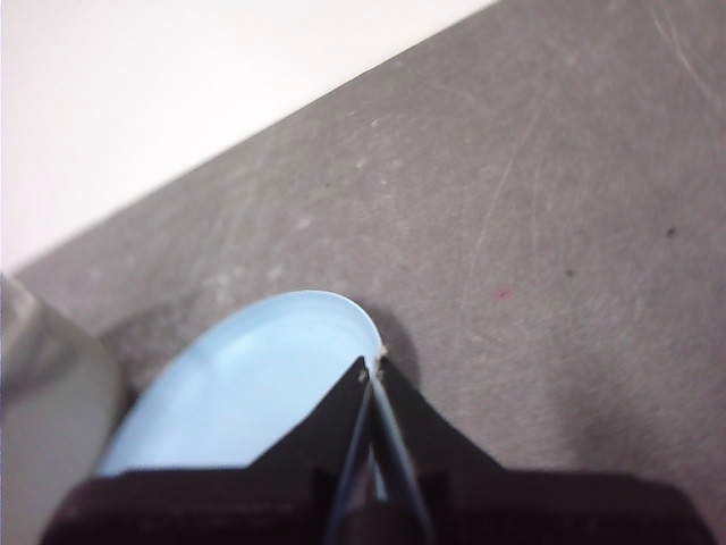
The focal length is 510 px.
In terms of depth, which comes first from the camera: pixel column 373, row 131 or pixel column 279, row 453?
pixel column 279, row 453
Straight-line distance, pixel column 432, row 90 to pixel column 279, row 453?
about 0.525 m
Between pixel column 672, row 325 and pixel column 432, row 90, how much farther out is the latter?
about 0.323 m
